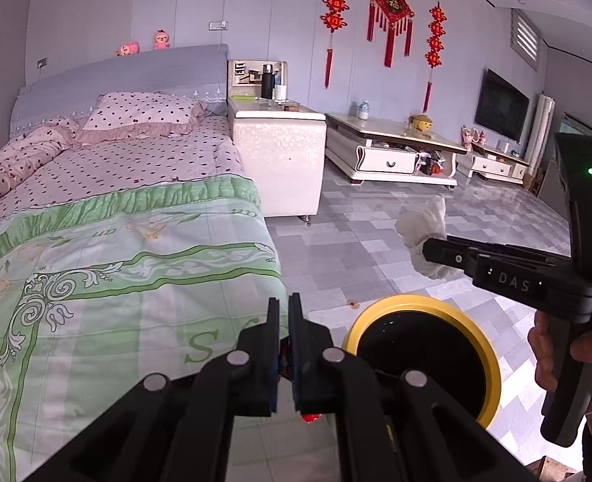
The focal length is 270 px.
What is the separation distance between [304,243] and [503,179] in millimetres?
3708

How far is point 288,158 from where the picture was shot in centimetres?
126.4

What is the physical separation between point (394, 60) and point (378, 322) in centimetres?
272.7

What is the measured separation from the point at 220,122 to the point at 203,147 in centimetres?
51.4

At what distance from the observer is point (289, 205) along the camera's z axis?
1.426 metres

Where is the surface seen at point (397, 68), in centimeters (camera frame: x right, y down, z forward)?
(106.0, -174.5, 216.4)

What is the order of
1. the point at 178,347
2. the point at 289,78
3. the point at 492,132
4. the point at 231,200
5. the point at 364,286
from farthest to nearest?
the point at 492,132, the point at 289,78, the point at 364,286, the point at 231,200, the point at 178,347

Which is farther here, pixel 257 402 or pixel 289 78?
pixel 289 78

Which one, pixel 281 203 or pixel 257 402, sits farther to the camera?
pixel 281 203

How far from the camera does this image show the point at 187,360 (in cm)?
30.8

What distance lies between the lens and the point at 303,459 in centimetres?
22.3

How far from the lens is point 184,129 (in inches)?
51.40

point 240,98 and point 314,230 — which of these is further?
point 240,98

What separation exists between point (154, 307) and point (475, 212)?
2.501 metres

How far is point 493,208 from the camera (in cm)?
220.7

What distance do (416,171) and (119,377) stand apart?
2.538 meters

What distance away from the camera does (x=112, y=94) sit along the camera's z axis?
1278mm

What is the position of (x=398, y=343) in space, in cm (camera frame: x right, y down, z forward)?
(19.4, 19.0, 44.7)

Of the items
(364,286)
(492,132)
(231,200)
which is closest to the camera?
(231,200)

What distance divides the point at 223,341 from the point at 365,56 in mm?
2653

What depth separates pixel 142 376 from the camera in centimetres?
27.7

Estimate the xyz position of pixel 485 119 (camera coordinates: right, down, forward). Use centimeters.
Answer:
(269.5, -167.5, 274.4)

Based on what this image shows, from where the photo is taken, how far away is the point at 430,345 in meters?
0.422
